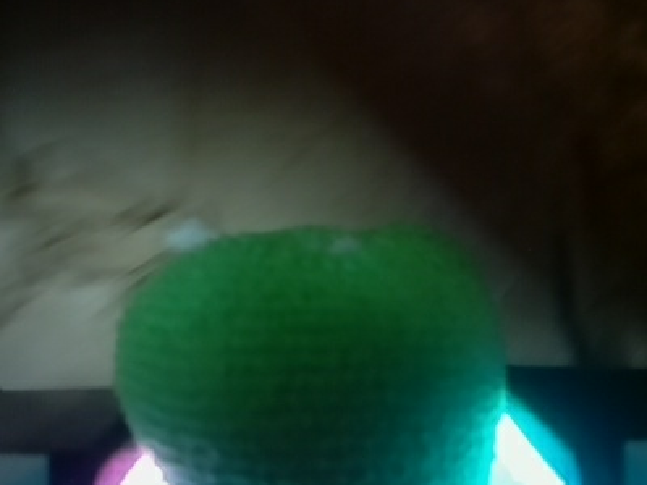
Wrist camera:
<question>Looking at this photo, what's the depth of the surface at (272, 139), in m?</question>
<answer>That's 0.103 metres.</answer>
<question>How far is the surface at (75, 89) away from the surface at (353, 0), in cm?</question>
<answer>Somewhere around 5.6 centimetres.</answer>
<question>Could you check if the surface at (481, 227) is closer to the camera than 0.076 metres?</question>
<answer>Nope.</answer>
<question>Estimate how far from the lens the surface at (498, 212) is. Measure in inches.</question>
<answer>4.1 inches, roughly.</answer>
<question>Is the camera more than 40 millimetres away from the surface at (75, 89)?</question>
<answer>Yep.</answer>
